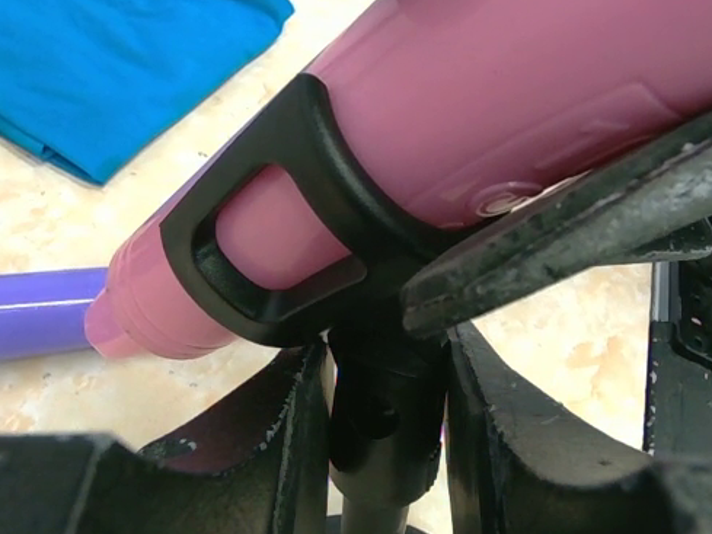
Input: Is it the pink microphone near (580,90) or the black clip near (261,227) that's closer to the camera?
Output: the pink microphone
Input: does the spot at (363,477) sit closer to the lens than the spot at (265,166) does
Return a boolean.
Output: false
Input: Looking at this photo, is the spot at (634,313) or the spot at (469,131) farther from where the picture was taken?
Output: the spot at (634,313)
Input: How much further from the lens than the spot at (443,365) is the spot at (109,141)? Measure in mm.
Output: 236 mm
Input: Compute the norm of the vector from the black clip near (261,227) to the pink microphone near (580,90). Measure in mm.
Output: 52 mm
